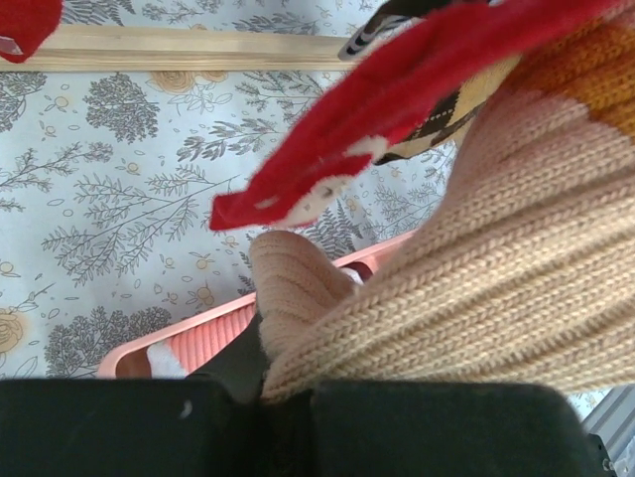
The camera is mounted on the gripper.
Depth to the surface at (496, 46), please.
0.077 m
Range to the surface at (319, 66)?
0.462 m
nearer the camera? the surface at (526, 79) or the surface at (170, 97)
The surface at (526, 79)
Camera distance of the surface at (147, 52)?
0.339 m
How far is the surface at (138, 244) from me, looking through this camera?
0.327 m
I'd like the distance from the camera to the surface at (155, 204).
0.342 m
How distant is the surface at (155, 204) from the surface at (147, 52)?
0.123 m
